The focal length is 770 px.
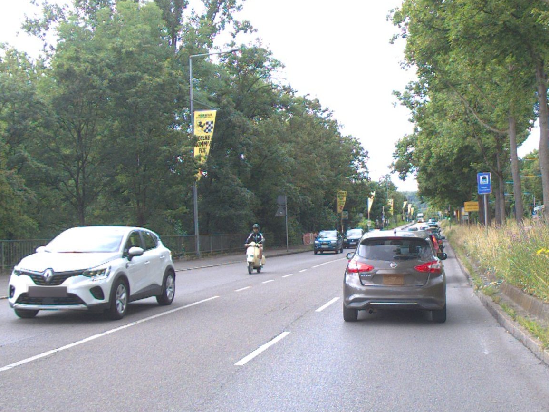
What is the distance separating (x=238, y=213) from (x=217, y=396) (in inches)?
1590

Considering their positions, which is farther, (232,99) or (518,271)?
(232,99)

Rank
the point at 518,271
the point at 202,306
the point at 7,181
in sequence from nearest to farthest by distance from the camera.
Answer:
1. the point at 518,271
2. the point at 202,306
3. the point at 7,181

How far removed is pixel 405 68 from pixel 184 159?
12.1 m

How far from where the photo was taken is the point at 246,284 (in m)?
21.5

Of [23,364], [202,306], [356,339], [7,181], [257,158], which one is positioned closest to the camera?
[23,364]

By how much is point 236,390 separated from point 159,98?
31130 mm

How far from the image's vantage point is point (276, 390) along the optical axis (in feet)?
24.6

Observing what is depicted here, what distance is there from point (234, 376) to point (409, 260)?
4959 mm

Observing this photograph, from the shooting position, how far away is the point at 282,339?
10811 mm

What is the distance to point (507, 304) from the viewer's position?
1314 centimetres

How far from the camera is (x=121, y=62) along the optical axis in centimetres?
3858

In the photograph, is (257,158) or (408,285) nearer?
(408,285)

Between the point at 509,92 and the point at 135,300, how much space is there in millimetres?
15677

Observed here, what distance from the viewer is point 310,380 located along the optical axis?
7.88 metres

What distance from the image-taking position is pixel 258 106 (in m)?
60.7

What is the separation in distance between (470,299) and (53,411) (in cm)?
1170

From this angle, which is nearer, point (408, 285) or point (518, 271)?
point (408, 285)

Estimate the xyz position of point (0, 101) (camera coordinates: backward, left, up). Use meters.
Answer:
(-33.84, 11.48, 4.19)

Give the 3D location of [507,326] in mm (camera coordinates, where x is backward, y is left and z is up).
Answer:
(-11998, -3745, -1835)

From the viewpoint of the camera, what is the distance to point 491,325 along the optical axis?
12.2m

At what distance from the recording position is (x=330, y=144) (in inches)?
3090

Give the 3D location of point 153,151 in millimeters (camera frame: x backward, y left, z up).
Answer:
(-38173, 5820, 2525)
